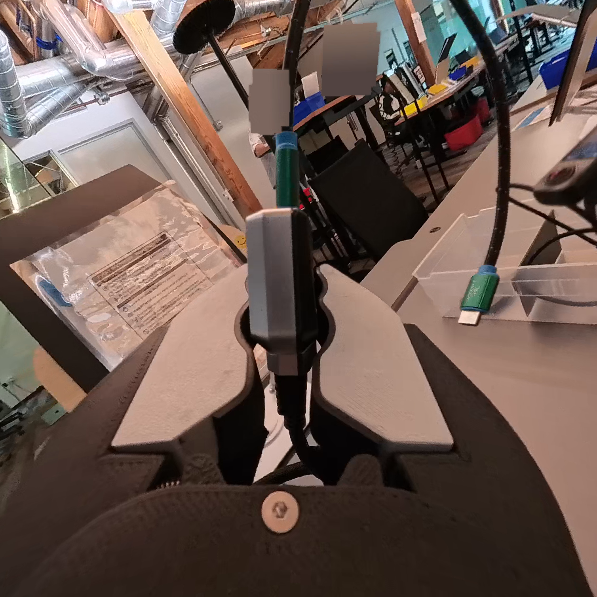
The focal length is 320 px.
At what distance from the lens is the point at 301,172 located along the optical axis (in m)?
2.656

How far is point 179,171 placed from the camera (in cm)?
402.7

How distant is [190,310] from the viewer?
3.91 inches

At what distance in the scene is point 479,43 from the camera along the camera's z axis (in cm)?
14.5

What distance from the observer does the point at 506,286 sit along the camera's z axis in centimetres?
44.8

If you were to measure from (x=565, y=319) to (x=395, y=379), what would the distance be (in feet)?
1.600

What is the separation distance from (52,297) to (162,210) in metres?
0.187

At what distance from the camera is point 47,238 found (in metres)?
0.438

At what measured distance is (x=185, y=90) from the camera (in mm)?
2764

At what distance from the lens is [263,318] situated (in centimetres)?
8.3

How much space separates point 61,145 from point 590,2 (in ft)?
13.565

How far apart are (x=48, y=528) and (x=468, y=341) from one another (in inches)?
21.29

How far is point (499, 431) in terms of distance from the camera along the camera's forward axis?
0.067m

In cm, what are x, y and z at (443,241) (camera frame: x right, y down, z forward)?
(26.7, -10.7, 59.4)

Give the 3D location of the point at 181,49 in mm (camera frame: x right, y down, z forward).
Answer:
(-681, -1443, 1788)

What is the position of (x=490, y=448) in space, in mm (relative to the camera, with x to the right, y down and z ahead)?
(37, 29, 64)

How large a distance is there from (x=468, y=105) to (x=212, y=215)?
396.3cm

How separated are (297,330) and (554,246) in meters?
0.625
